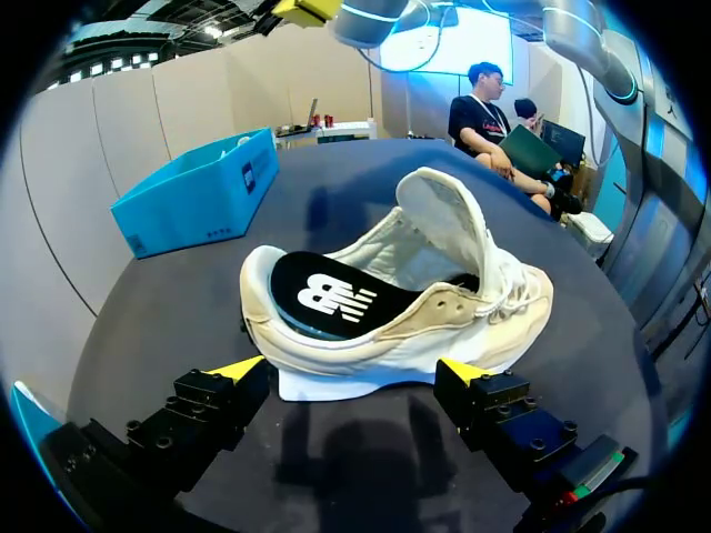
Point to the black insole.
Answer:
(322,294)

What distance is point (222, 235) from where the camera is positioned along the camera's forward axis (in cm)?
36.2

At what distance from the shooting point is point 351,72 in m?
1.592

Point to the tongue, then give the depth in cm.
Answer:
(444, 218), 14.1 cm

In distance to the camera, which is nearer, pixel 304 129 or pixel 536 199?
pixel 536 199

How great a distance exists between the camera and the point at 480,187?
1.577 ft

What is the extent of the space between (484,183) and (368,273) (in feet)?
1.639

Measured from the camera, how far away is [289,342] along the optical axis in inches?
4.99

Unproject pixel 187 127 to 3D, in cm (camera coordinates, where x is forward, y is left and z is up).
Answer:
(156.9, 165.6, 144.9)

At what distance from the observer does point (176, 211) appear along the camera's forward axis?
312 millimetres

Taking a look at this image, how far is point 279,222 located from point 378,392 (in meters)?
0.322

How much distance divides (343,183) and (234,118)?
7.690 ft

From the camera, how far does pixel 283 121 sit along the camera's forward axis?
196.2cm

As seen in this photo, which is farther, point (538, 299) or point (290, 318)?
point (538, 299)

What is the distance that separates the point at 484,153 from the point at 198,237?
1106 millimetres

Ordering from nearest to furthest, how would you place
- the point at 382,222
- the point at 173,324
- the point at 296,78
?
the point at 382,222, the point at 173,324, the point at 296,78

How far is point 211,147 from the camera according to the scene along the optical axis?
1.752ft

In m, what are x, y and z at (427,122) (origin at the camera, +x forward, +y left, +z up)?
(1.714, -0.660, 1.330)

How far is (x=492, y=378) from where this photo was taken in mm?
71
